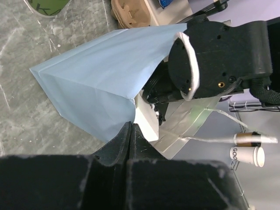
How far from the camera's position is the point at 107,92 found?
163mm

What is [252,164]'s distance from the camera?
2.583ft

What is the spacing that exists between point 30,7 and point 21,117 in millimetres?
222

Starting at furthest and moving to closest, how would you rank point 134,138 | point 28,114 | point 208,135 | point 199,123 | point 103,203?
point 208,135 > point 28,114 > point 199,123 > point 134,138 > point 103,203

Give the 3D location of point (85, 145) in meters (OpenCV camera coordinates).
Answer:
(-0.126, 0.091, 0.396)

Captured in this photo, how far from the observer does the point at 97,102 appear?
7.28 inches

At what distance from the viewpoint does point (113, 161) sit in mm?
69

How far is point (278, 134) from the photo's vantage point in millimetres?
939

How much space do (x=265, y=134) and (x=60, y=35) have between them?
1.137 meters

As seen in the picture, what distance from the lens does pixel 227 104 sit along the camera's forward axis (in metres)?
0.889

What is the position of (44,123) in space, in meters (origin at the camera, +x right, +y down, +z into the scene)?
(-0.193, 0.036, 0.346)

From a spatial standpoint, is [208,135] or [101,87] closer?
[101,87]

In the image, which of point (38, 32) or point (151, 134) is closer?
point (151, 134)

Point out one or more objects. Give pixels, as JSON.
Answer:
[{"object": "blue paper bag", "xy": [100, 78]}]

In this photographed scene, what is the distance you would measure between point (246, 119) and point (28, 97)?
42.92 inches

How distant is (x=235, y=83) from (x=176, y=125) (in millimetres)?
221

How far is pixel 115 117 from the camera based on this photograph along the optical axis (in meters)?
0.172

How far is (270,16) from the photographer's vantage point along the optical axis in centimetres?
62.0
